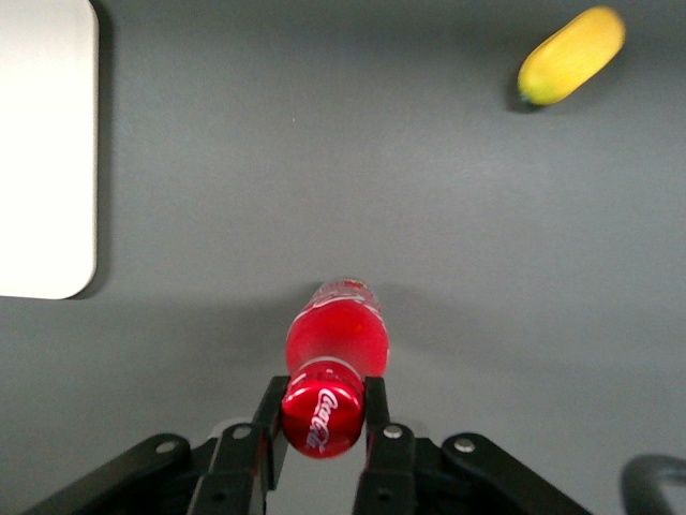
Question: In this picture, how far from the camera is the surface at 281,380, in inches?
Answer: 5.8 in

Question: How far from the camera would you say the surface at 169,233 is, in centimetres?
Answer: 36.4 cm

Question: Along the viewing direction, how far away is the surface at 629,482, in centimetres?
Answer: 39.4 cm

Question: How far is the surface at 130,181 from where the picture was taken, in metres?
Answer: 0.359 m

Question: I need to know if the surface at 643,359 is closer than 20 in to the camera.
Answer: yes

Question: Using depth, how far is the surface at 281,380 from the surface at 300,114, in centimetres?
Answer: 26.8 cm

